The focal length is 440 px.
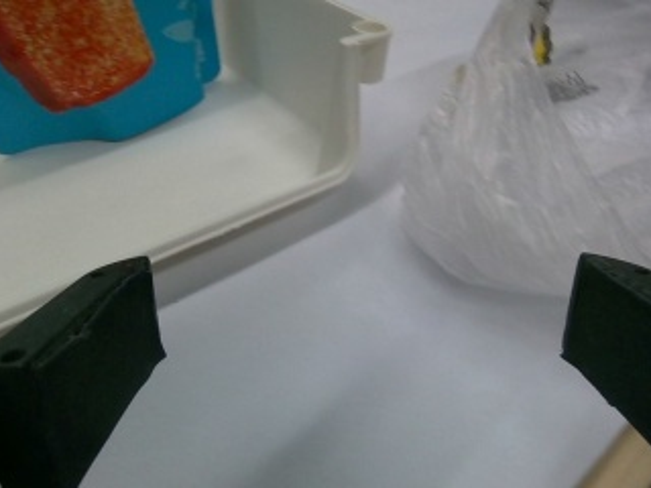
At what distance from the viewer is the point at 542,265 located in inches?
7.98

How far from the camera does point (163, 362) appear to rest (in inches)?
6.52

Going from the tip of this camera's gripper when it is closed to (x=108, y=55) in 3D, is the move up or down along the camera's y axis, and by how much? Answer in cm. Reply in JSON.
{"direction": "up", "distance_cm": 11.0}

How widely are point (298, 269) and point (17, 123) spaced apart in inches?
7.12

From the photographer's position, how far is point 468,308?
19.5 cm

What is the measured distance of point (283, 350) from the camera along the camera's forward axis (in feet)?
0.56

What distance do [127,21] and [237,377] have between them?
20.0 cm

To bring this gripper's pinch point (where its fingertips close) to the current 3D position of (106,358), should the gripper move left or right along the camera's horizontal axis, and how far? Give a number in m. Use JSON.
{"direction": "left", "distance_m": 0.045}

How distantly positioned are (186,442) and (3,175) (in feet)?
0.64

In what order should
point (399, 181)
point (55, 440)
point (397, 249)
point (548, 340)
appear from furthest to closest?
point (399, 181)
point (397, 249)
point (548, 340)
point (55, 440)

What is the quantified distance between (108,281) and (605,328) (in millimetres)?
94

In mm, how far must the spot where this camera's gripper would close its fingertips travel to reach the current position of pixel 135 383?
57

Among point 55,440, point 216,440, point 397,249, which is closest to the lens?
point 55,440

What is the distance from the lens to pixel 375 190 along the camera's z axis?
0.25m

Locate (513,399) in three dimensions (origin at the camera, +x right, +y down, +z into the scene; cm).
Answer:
(7.0, 5.8, 16.6)

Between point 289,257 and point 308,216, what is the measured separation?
3.1 cm

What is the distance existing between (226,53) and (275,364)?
0.26 metres

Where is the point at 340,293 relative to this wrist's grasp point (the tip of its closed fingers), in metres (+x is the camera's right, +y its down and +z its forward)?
(-0.001, 0.016, 0.082)

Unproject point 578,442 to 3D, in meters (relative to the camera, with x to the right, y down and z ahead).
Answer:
(0.090, 0.070, 0.157)

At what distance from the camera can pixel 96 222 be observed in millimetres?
220

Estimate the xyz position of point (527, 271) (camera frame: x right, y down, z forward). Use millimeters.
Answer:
(93, 13, 204)

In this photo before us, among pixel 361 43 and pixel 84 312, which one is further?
pixel 361 43

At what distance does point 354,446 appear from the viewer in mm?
148

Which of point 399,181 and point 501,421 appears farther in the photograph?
point 399,181

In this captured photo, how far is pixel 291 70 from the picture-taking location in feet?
0.92

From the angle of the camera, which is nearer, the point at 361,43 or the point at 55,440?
the point at 55,440

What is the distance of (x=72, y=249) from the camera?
207 mm
